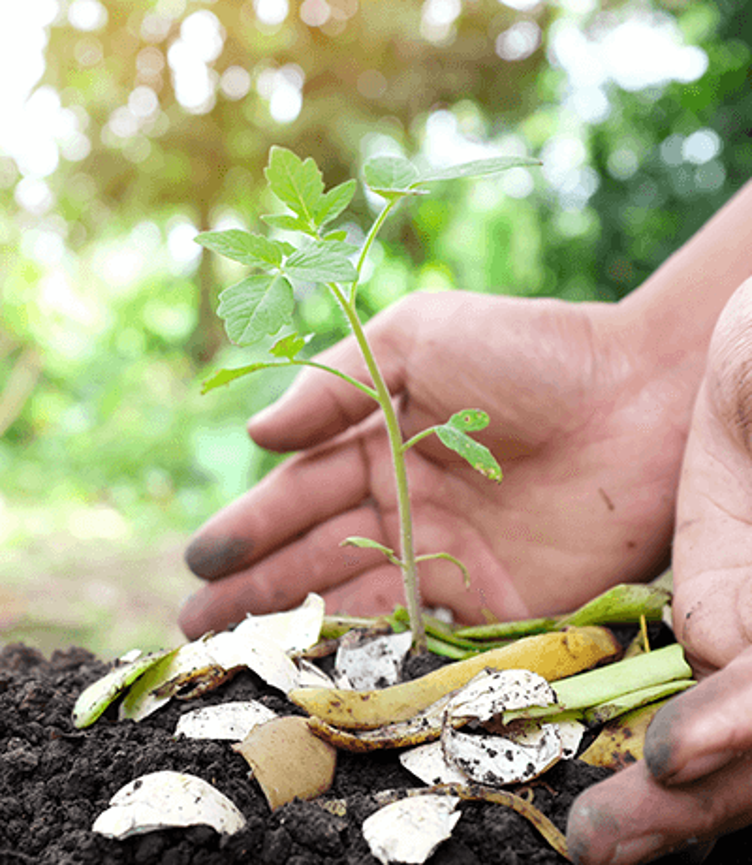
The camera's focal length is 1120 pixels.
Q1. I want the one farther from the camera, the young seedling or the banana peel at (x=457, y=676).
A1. The banana peel.

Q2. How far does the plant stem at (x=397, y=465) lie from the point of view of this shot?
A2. 37.2cm.

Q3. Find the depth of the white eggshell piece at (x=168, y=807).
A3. 29.9cm.

